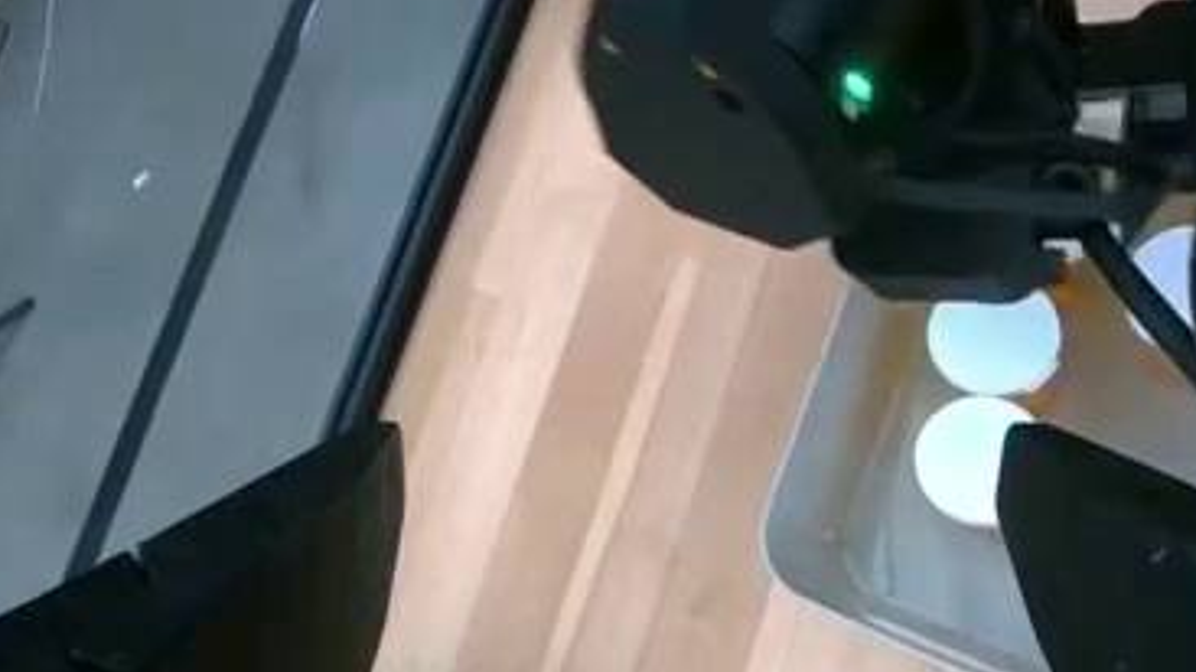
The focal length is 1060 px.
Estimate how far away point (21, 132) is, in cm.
250.2
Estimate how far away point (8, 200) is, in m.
2.44
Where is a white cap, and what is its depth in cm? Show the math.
Location: (962, 435)
Opposite edges: (946, 513), (984, 398)
Apparent span = √((984 − 946)² + (513 − 398)²) = 121 px
Actual span ≈ 4.4 cm
Depth = focal length × actual span / apparent span = 1060 × 4.4 / 121 = 38.5 cm
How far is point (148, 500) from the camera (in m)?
1.91
